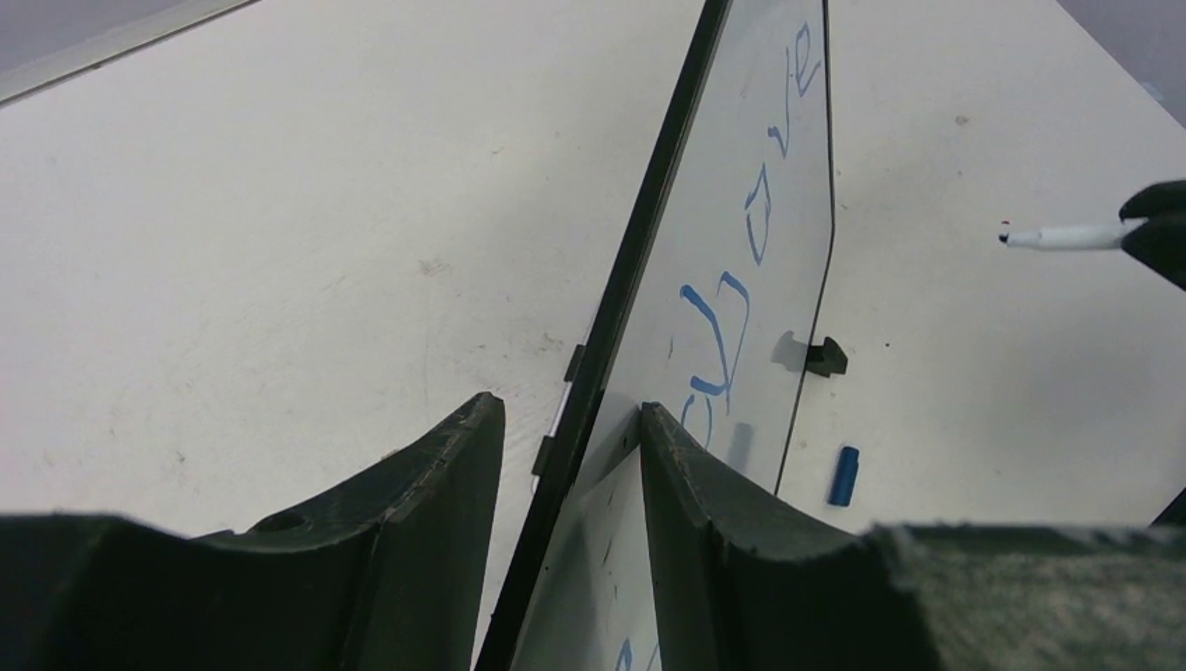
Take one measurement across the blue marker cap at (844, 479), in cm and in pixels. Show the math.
Real span ≈ 4.0 cm
Opposite edges: (838, 505), (852, 448)
Span in pixels = √((852 − 838)² + (505 − 448)²) = 59 px
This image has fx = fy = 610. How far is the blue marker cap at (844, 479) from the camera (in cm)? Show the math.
Distance from the camera = focal length × real span ÷ span in pixels = 610 × 4.0 ÷ 59 = 41.4 cm
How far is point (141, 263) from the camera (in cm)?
39.9
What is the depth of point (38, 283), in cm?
38.8
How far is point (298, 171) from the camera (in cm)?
43.0
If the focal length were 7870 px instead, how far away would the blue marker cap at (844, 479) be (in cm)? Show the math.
Distance from the camera = focal length × real span ÷ span in pixels = 7870 × 4.0 ÷ 59 = 533.6 cm
